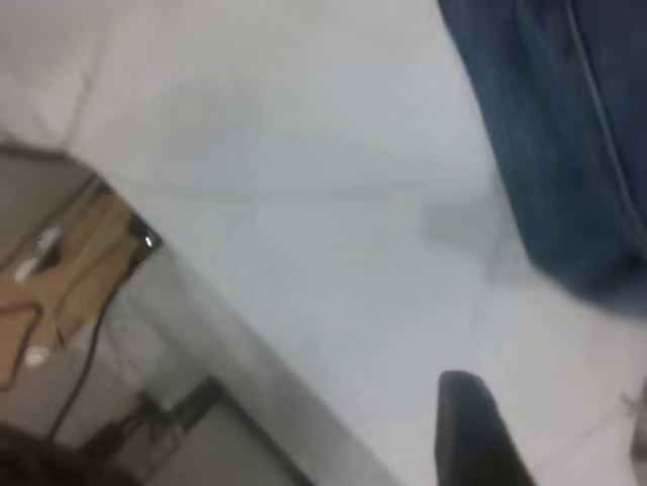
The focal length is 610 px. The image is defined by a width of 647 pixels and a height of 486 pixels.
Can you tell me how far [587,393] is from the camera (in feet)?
0.949

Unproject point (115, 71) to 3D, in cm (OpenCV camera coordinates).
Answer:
(-10.5, -9.2, 31.9)

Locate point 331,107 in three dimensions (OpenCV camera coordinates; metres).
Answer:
(0.006, -0.067, 0.289)

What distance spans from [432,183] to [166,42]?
0.148 meters

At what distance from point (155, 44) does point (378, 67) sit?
0.115m

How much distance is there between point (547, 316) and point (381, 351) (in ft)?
0.269

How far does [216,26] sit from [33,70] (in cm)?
11.2

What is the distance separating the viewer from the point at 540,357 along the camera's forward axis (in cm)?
29.1

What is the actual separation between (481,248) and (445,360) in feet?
0.200

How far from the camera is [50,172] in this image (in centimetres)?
35.5

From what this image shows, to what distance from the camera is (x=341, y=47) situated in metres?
0.280

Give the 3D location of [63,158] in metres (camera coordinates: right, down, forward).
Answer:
(-0.144, -0.051, 0.350)

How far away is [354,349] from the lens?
0.320 m

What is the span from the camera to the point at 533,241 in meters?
0.279

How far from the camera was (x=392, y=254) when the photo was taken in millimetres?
300

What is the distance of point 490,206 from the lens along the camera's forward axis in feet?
0.916

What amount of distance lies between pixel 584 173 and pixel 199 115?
0.183 meters

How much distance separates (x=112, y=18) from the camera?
1.023 ft
